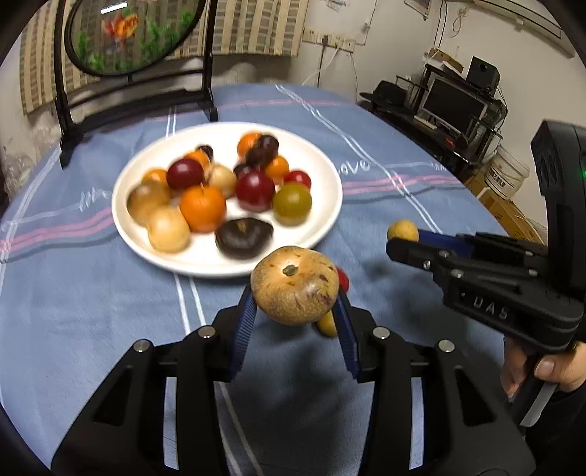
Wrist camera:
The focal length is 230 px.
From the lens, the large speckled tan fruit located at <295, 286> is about 3.8 in away.
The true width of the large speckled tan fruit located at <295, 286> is 1.7 in.
